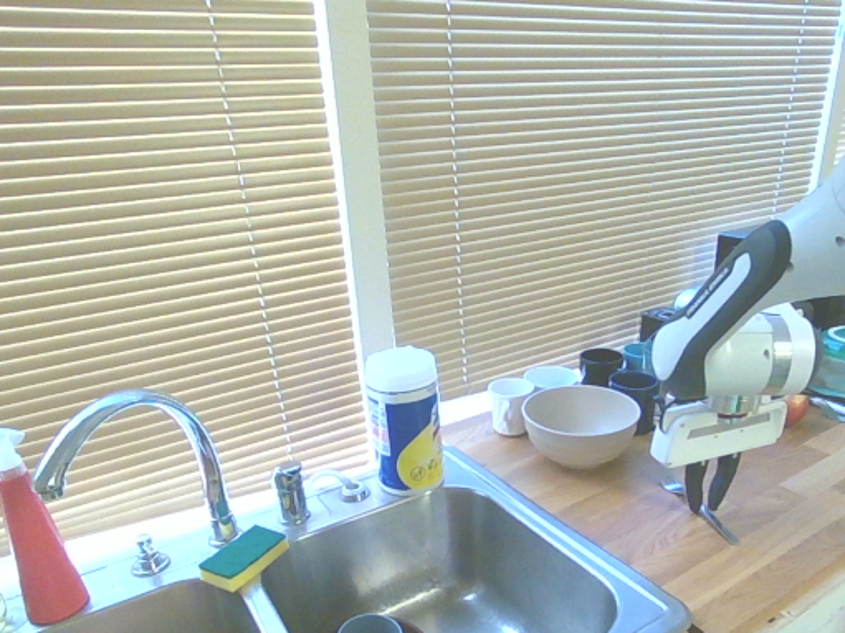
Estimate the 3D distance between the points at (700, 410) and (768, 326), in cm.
16.4
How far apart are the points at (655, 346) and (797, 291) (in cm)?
18.9
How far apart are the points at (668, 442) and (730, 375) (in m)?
0.154
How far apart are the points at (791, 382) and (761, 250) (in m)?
0.207
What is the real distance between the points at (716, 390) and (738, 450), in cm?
21.1
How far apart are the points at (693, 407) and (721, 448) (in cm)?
7.9
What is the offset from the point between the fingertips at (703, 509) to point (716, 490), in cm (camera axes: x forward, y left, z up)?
-0.7, -1.6, 3.0
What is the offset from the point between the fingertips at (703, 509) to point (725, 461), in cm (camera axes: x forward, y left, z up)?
-3.2, -1.7, 7.2
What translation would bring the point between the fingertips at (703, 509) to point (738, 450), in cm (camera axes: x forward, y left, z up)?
-4.9, -2.7, 9.0
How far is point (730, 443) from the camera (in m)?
0.878
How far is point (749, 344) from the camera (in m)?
0.703
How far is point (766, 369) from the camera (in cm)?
70.4
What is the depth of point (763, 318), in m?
0.723
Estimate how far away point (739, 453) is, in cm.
90.4
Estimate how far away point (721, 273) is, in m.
0.627
